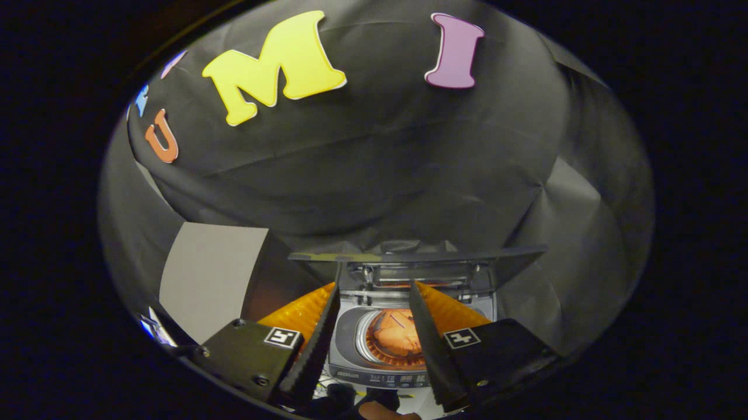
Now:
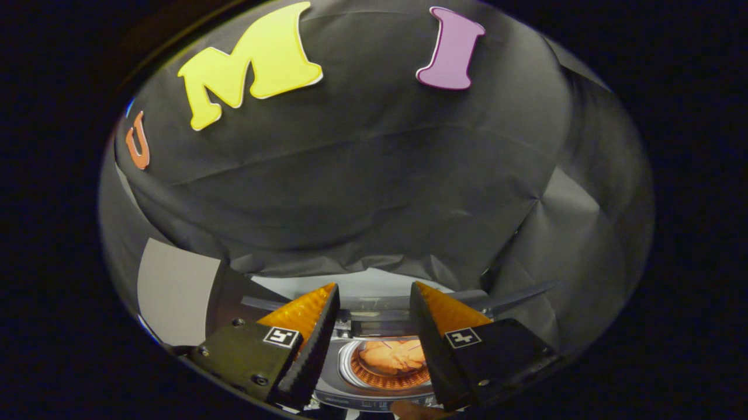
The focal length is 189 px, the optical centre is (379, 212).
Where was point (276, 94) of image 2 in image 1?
[307, 95]
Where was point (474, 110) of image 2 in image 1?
[479, 106]
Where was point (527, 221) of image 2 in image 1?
[533, 207]
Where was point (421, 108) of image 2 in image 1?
[431, 105]
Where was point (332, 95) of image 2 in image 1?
[353, 96]
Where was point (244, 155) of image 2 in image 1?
[275, 147]
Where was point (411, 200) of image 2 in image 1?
[426, 187]
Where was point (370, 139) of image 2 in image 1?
[388, 132]
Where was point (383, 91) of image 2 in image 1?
[397, 92]
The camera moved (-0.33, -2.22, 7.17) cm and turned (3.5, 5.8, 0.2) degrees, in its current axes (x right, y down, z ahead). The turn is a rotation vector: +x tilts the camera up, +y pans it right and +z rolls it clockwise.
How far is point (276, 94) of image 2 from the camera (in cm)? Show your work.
In image 1: (307, 95)
Lens distortion: too large to triangulate
Depth: about 25.2 cm
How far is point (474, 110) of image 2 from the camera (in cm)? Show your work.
In image 1: (479, 106)
Lens distortion: too large to triangulate
Depth: about 35.8 cm
